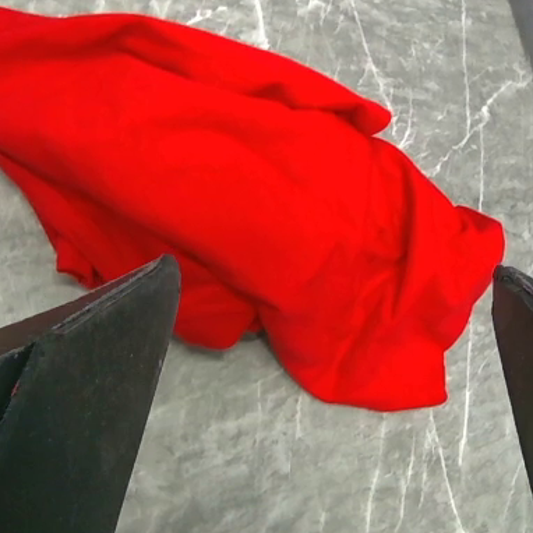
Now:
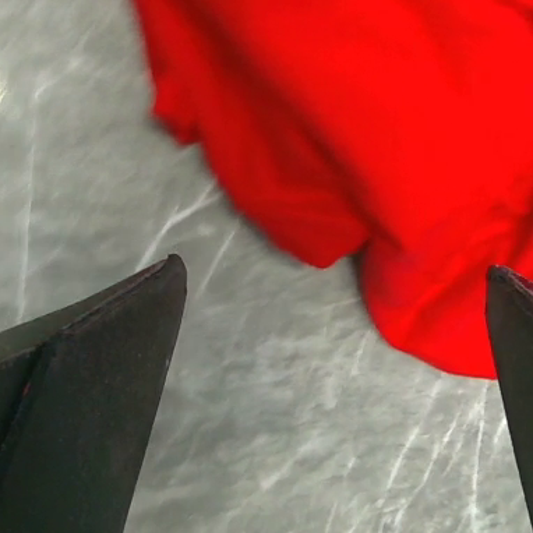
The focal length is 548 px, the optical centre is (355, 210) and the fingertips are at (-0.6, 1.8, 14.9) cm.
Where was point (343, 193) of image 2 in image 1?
[222, 283]
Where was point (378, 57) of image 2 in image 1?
[215, 177]
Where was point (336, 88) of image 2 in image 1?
[188, 208]
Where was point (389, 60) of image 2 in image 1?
[225, 176]
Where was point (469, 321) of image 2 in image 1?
[389, 360]
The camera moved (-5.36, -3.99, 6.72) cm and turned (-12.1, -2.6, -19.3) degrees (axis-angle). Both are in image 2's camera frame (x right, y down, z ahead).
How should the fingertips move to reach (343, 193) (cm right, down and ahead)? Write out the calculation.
Same point in image 1: (222, 283)
Lens distortion: small
Without the rotation = (222, 283) rotated by (12.1, 2.6, 19.3) degrees = (250, 125)
Parallax in x = 250 - 343 = -93 px
Pixels from centre = 250 - 355 = -105 px
Depth = (focal length * move right - pixels from centre * move ahead) / parallax = (548 * (-5.36) - (-105) * 6.72) / (-93) = (-2937.28 - (-705.6)) / (-93) = -2231.68 / (-93) = 24.0 cm
Right of the camera = (x - centre x) * depth / focal length = (343 - 355) * 24.0 / 548 = -0.5 cm
Down from the camera = (y - centre y) * depth / focal length = (193 - 210) * 24.0 / 548 = -0.7 cm
Offset = (right, down, depth) - fingertips = (-0.5, -0.7, 24.0) - (-0.6, 1.8, 14.9) = (0.1, -2.5, 9.1) cm
Between the fingers? no
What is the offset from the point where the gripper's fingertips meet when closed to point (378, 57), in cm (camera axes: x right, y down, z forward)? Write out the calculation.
Same point in image 1: (215, 177)
Lens distortion: small
Without the rotation = (215, 177) rotated by (12.1, 2.6, 19.3) degrees = (274, 18)
Parallax in x = 274 - 378 = -104 px
Pixels from centre = 274 - 355 = -81 px
Depth = (focal length * move right - pixels from centre * move ahead) / parallax = (548 * (-5.36) - (-81) * 6.72) / (-104) = (-2937.28 - (-544.32)) / (-104) = -2392.96 / (-104) = 23.0 cm
Right of the camera = (x - centre x) * depth / focal length = (378 - 355) * 23.0 / 548 = 1.0 cm
Down from the camera = (y - centre y) * depth / focal length = (57 - 210) * 23.0 / 548 = -6.4 cm
Offset = (right, down, depth) - fingertips = (1.0, -6.4, 23.0) - (-0.6, 1.8, 14.9) = (1.6, -8.2, 8.1) cm
Between the fingers? no
